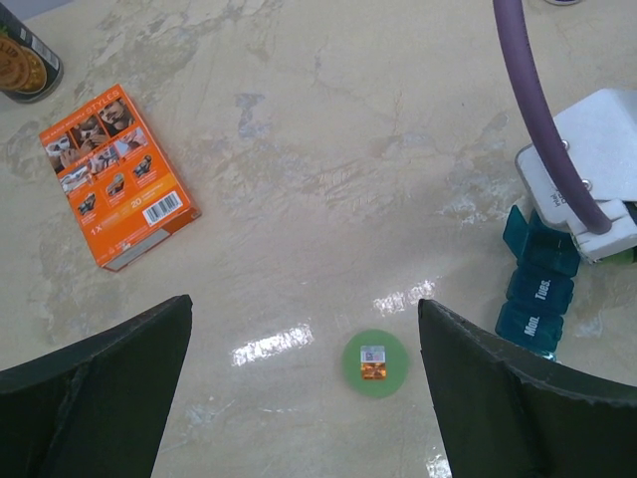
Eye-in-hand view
### For this image, determine the depth of the spot at pixel (261, 201). Give it in inches. No need to be exact.
14 inches

### In this image, is the green bottle cap near (374, 363) over 5 inches away from the camera? Return a boolean.
true

### What's the depth to the strip near (537, 289) in inches? No need to be exact.
11 inches

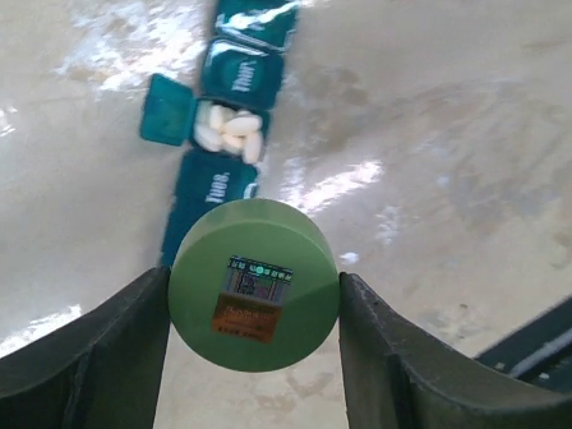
### For this image, determine the depth of the round green cap near (252, 270). Give it in inches. No need to be exact.
5 inches

### In this image, is the containers near (235, 91) over 20 inches away from the camera? Return a boolean.
false

### What's the depth to the spot at pixel (178, 61) in inches? No need to be exact.
10 inches

